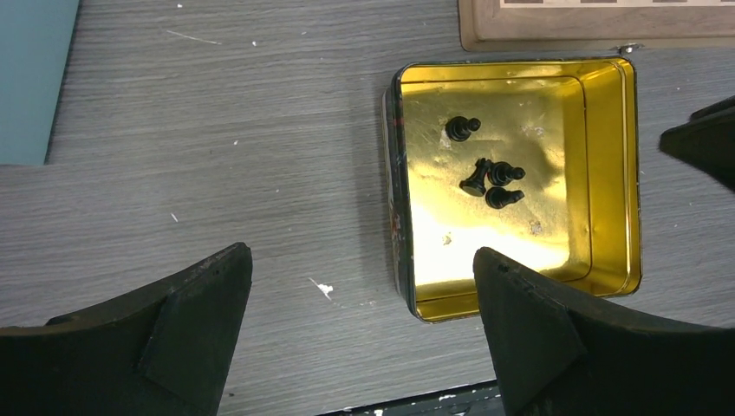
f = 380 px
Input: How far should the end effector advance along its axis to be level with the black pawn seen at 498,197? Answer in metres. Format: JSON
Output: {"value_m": 0.113}
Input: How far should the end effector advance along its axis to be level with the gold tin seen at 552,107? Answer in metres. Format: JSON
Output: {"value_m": 0.175}
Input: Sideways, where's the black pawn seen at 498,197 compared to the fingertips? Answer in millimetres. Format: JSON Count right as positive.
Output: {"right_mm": 105}
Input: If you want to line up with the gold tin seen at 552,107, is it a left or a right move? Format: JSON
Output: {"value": "right"}
